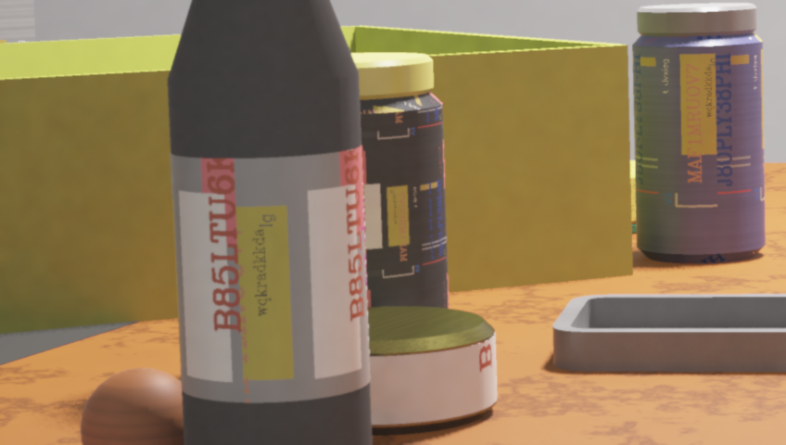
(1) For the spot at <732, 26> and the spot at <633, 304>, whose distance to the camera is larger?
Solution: The spot at <732, 26>.
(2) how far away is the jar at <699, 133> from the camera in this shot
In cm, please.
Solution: Around 121.4 cm.
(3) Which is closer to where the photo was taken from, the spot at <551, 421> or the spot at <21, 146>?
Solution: The spot at <551, 421>.
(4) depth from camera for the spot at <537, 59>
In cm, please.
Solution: Around 116.4 cm.
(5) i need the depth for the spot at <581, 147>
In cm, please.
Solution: Around 117.8 cm.
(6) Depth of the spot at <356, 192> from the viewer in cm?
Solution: Around 71.3 cm.
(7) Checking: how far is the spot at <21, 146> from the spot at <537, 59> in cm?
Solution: Around 26.7 cm.
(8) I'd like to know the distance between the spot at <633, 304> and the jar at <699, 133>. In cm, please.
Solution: Around 21.5 cm.
